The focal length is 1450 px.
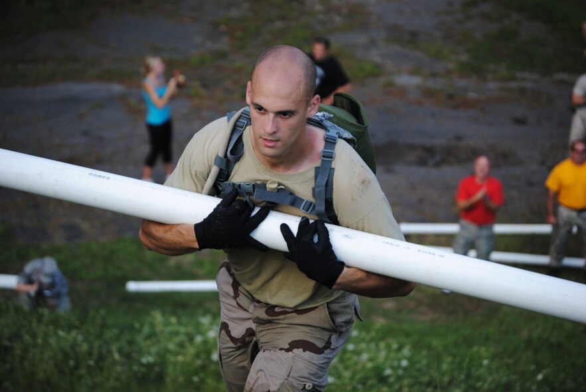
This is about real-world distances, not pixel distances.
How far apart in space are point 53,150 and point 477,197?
9011 millimetres

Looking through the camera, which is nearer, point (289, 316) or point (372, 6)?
point (289, 316)

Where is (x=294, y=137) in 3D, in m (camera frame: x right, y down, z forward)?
(0.01, -0.26, 6.42)

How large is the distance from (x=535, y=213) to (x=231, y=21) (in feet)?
45.6

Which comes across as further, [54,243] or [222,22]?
[222,22]

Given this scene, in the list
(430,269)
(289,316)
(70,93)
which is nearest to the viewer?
(430,269)

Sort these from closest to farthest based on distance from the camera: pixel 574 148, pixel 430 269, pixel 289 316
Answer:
pixel 430 269
pixel 289 316
pixel 574 148

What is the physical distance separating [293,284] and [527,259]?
34.5ft

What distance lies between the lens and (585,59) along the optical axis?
103 feet

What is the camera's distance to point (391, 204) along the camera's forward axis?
66.6 ft

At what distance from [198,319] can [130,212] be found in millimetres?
7700

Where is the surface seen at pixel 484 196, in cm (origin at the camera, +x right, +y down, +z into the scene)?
(213, 1, 1611)

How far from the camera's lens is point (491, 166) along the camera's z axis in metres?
23.1

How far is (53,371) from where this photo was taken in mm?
11508

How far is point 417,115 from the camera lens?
26531 mm

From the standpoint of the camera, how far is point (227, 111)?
25.7 metres

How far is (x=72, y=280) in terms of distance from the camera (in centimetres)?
1698

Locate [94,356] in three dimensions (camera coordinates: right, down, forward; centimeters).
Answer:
(-166, 134, 1210)

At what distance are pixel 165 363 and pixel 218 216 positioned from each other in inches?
247

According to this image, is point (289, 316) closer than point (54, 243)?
Yes

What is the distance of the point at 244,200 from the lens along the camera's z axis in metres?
6.53

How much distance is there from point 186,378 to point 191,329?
59.5 inches

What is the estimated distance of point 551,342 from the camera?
14602 millimetres
